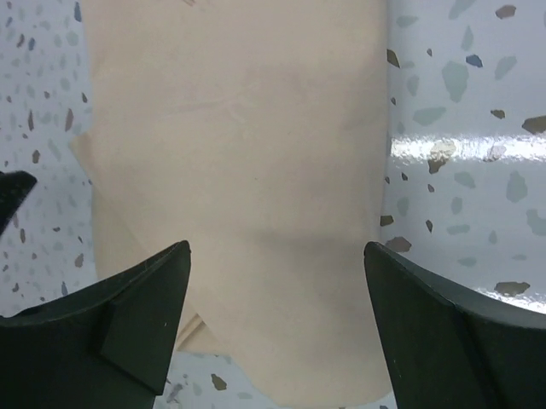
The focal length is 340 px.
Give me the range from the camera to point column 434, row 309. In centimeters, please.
The camera sees point column 434, row 309 at a depth of 8.2 cm.
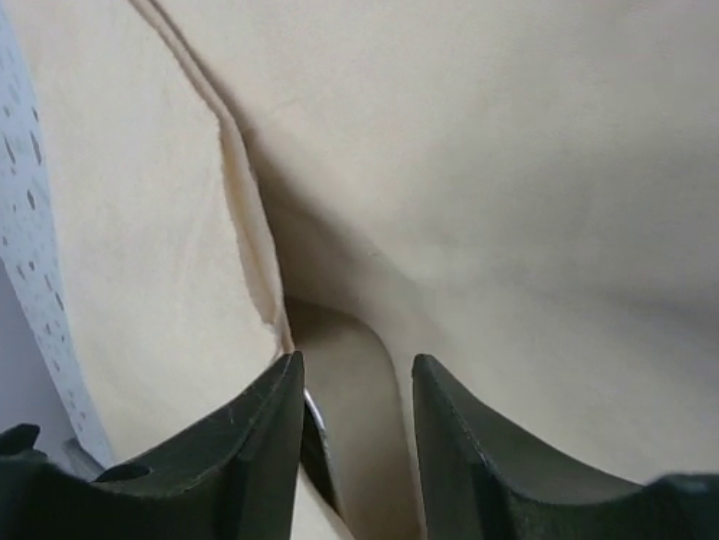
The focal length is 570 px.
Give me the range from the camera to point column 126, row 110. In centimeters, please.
The camera sees point column 126, row 110 at a depth of 29.2 cm.
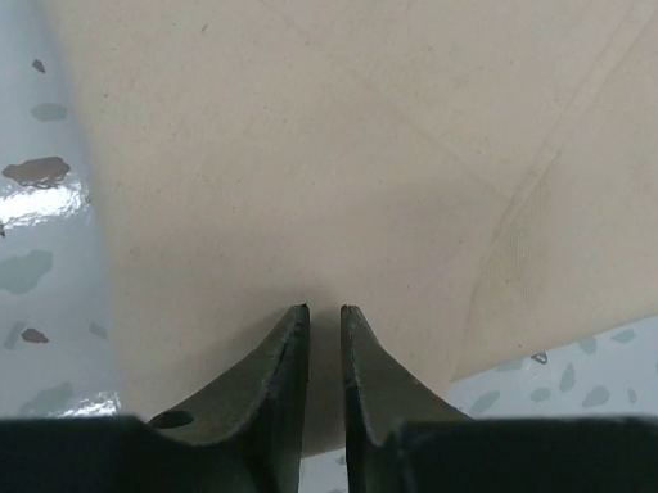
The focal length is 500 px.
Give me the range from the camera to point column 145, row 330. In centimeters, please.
The camera sees point column 145, row 330 at a depth of 15.7 cm.
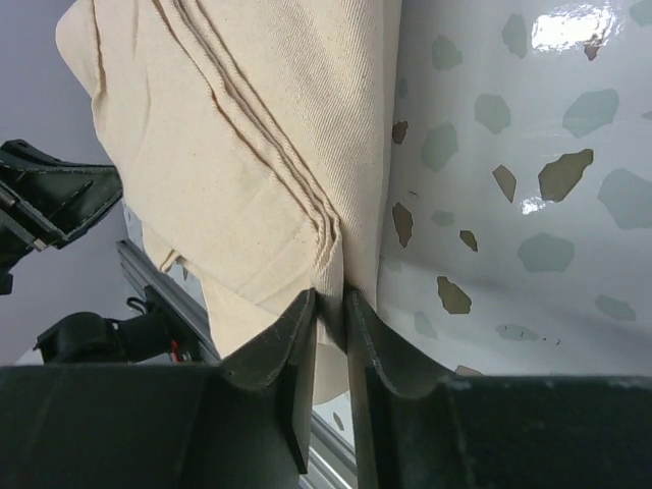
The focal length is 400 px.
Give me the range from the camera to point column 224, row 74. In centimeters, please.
The camera sees point column 224, row 74 at a depth of 17.1 cm.
